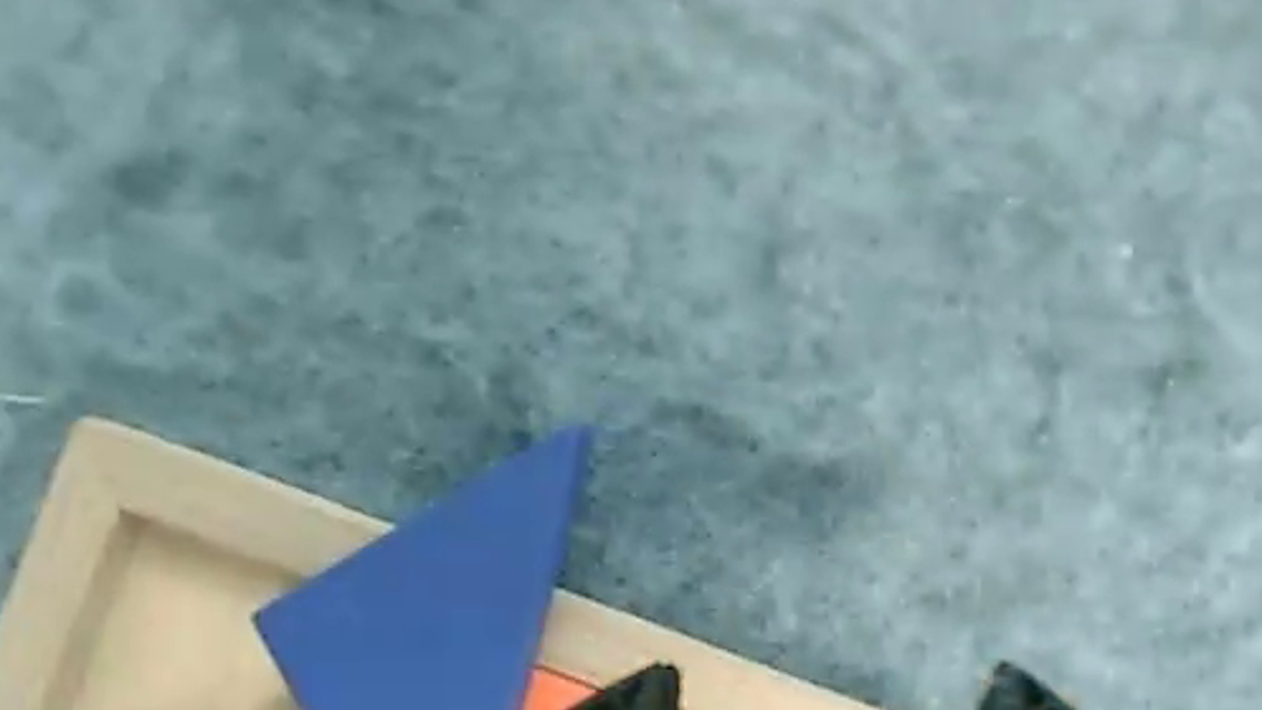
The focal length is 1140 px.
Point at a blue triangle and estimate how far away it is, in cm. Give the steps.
Location: (404, 650)
Edge pixels: (411, 520), (521, 699)
Span in the image = √((521 - 411)² + (699 - 520)²) = 210 px
True span ≈ 2.7 cm
Distance = focal length × true span / span in the image = 1140 × 2.7 / 210 = 14.7 cm
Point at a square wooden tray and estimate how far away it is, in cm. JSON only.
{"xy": [127, 675], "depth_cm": 15.3}
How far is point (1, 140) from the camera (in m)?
0.159
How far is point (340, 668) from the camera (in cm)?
14.4
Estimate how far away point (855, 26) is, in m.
0.161
